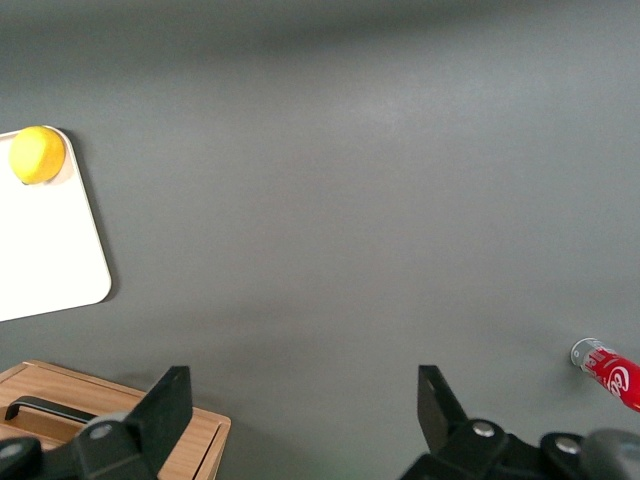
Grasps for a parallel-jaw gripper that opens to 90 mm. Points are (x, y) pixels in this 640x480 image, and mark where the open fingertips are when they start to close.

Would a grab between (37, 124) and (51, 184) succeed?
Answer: Yes

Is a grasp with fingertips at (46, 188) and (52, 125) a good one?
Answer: Yes

